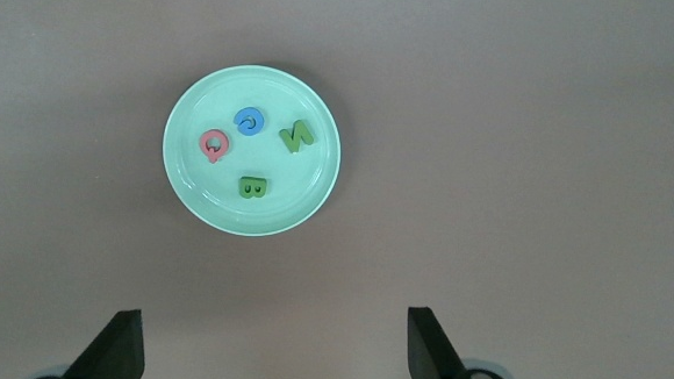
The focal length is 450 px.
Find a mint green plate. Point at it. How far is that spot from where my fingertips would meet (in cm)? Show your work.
Where the fingertips would meet: pixel (275, 316), depth ≈ 16.4 cm
Mint green plate: pixel (300, 179), depth ≈ 53.1 cm
Forward = object depth - fingertip depth = 53.1 - 16.4 = 36.7 cm
Right of the fingertips ≈ 0.6 cm
Down from the fingertips ≈ -2.8 cm
Distance = sqrt(forward^2 + right^2 + down^2) = sqrt(36.7^2 + 0.6^2 + (-2.8)^2) = 36.8 cm
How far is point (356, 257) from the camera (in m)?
0.56
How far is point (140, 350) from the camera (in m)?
0.15
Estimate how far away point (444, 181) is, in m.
0.54
